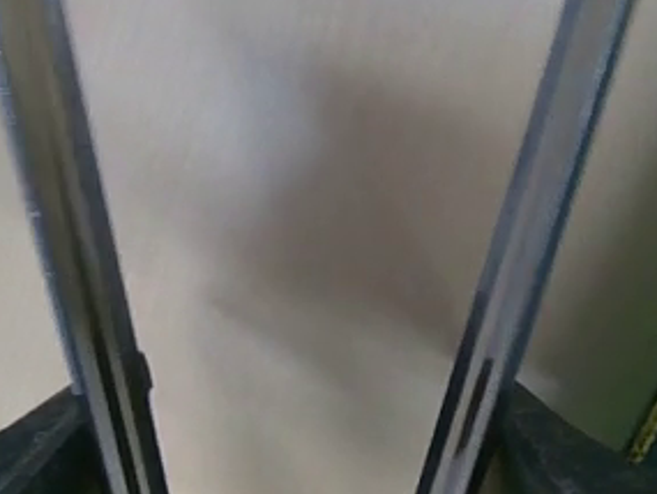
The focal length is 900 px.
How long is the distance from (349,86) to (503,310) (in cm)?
4.5

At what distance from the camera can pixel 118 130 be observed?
0.159 meters

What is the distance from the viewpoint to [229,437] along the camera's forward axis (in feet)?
0.583

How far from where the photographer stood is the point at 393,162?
14.7 centimetres

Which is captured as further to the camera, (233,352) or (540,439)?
(233,352)

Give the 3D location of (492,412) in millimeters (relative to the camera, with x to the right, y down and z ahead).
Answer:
(21, 21, 117)

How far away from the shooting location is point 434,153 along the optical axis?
144 mm

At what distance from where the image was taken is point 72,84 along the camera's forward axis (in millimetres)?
158

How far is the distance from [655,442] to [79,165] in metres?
0.111

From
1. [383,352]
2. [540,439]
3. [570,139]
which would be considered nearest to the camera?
[540,439]

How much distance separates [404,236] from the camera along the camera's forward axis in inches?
5.95

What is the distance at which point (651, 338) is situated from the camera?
0.144 meters

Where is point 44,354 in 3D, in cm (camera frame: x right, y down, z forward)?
(-5.8, 2.2, 18.3)

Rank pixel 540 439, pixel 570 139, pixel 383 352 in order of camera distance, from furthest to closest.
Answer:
pixel 383 352
pixel 570 139
pixel 540 439

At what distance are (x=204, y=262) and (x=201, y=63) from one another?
3.6 centimetres

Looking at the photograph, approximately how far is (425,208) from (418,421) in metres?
0.041

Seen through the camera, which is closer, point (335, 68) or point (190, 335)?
point (335, 68)

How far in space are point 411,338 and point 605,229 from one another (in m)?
0.038

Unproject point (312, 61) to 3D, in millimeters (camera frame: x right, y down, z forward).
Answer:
(-3, -29, 144)

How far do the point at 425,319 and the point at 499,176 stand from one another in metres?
0.029

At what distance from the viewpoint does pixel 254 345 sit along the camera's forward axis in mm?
168

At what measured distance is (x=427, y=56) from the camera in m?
0.139
